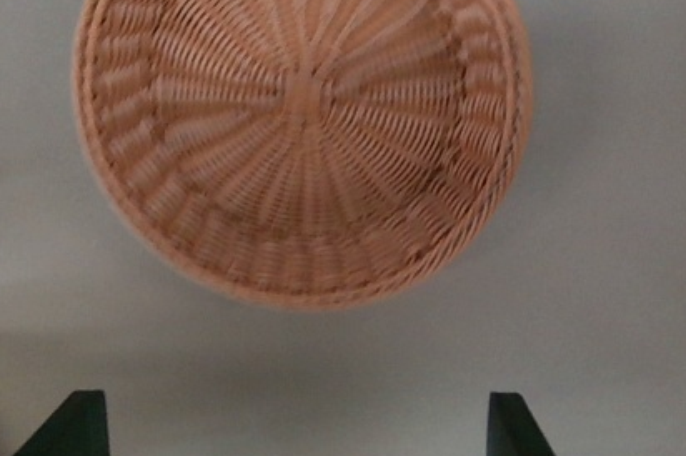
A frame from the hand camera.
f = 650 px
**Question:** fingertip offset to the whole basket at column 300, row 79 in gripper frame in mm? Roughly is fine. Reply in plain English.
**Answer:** 21 millimetres left, 84 millimetres up and 301 millimetres forward, gripper frame.

